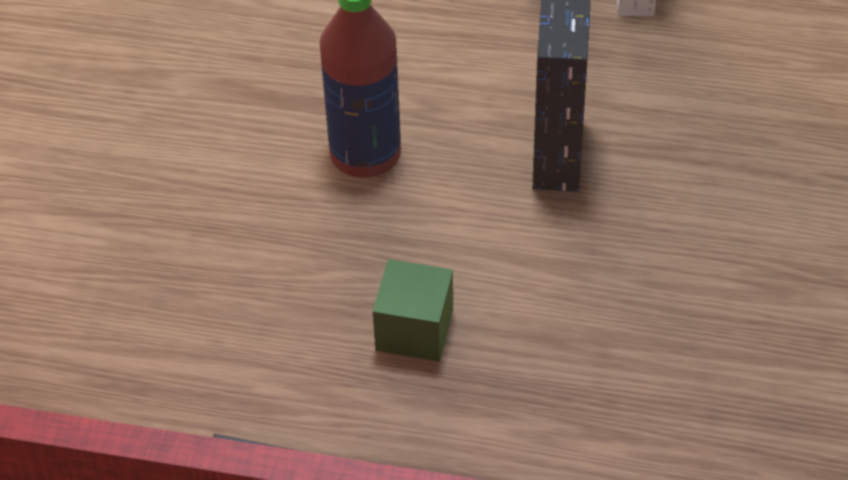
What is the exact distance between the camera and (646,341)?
5.464 ft

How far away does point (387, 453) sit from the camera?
1598 millimetres

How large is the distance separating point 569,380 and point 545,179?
217 millimetres

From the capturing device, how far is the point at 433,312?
1618 mm

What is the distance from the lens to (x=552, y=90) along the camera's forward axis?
1.67m

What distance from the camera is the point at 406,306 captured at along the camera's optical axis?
5.323 feet

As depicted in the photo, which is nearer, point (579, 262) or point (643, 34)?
point (579, 262)

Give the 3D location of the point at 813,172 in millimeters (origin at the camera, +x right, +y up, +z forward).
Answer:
(367, 64, 1784)

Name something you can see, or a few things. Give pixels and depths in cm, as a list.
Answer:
- box [560,94]: 167.3 cm

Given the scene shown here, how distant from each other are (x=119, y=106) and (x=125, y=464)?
89.6 centimetres

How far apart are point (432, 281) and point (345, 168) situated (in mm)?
200

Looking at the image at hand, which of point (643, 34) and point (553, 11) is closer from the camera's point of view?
point (553, 11)

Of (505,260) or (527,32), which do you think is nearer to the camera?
(505,260)

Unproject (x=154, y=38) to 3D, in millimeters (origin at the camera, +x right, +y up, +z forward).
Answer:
(-272, 204, 1914)

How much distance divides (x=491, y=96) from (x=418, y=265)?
270mm

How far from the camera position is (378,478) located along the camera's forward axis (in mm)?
989

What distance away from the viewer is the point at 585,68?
1645 mm

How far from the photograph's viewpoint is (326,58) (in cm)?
168.6
